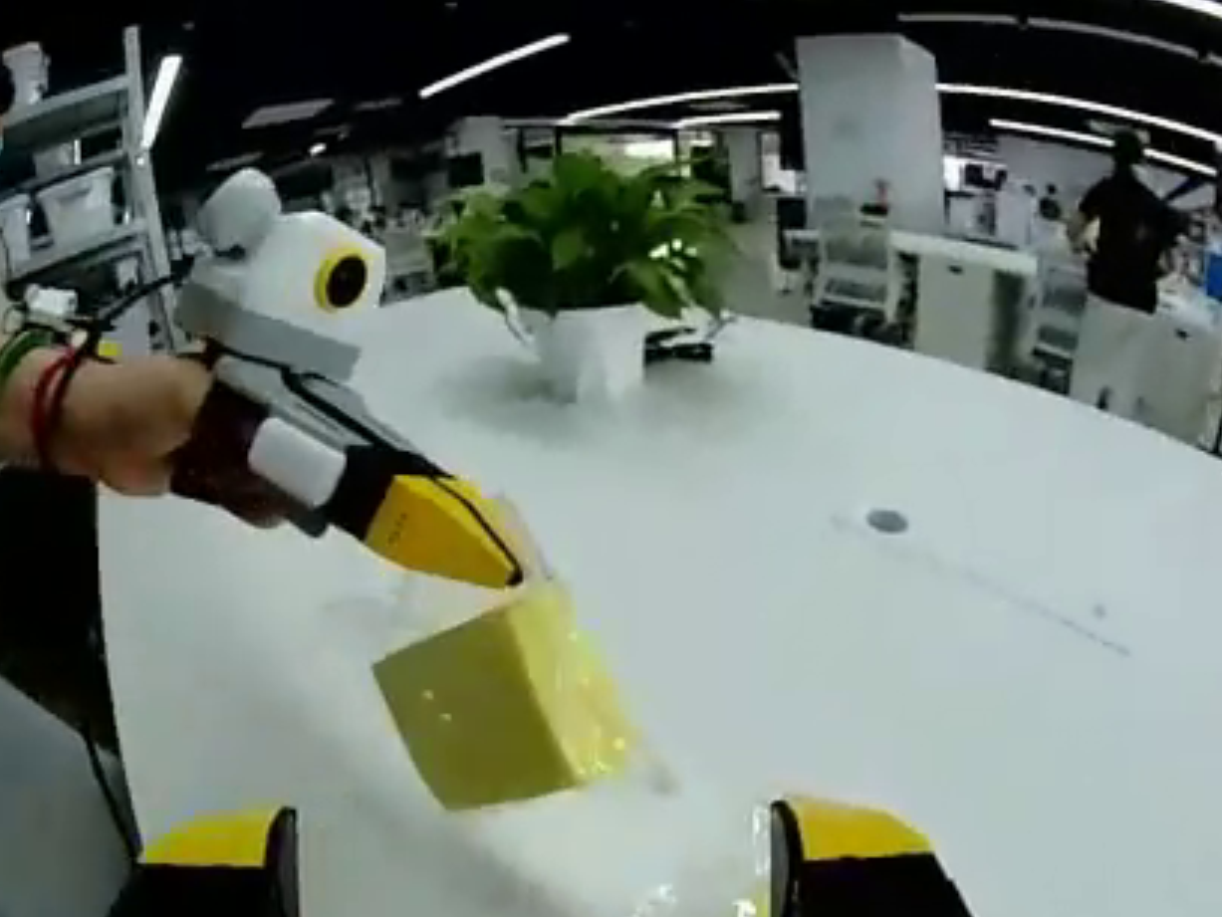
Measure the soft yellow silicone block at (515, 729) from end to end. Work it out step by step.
True size ~ 6.3 cm
Opposite edges: (463, 622), (547, 794)
Apparent size = sqrt((547 - 463)**2 + (794 - 622)**2) = 191 px
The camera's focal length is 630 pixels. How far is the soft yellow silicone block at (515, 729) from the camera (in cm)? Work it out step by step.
Distance = focal length * true size / apparent size = 630 * 6.3 / 191 = 20.8 cm
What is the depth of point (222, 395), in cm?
20.9
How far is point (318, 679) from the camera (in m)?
0.418
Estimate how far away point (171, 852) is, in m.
0.078
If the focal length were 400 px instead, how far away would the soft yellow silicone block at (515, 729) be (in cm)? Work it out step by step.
Distance = focal length * true size / apparent size = 400 * 6.3 / 191 = 13.2 cm
